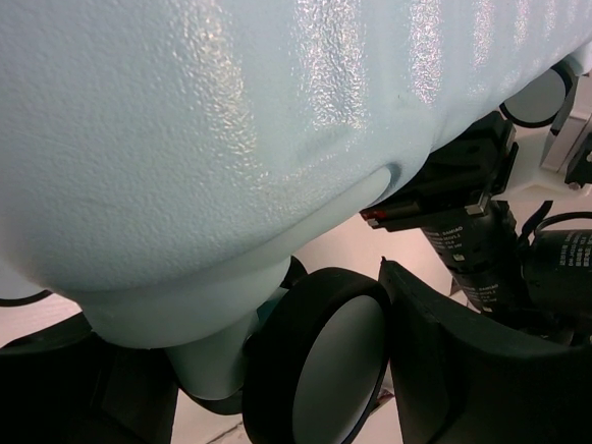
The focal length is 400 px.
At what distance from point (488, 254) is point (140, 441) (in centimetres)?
25.4

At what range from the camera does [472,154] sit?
0.24 metres

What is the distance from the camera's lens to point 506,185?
242mm

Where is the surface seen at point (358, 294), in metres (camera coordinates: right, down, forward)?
(0.016, 0.019, 0.105)

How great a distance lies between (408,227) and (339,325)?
19.6cm

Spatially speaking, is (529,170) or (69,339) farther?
(529,170)

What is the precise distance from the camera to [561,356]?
0.04m

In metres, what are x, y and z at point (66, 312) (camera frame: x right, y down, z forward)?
(-0.160, 0.063, 0.282)

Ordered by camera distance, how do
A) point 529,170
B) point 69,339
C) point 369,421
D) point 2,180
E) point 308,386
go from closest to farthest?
point 2,180
point 69,339
point 308,386
point 529,170
point 369,421

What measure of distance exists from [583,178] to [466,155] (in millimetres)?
63

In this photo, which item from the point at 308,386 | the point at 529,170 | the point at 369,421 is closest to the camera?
the point at 308,386

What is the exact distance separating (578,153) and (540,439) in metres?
0.21

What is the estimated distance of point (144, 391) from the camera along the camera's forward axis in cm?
9.5

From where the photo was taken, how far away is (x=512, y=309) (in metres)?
0.30

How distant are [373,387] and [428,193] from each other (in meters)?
0.17

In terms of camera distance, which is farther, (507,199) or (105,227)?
(507,199)

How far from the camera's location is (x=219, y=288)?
8.3cm

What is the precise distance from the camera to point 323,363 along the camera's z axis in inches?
3.93

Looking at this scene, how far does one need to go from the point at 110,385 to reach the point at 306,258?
1.221 ft

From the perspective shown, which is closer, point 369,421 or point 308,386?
point 308,386

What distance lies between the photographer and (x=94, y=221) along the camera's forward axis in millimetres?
61

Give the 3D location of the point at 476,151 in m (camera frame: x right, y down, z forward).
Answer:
(0.113, -0.044, 0.246)

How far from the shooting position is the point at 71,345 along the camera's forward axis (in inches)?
2.75
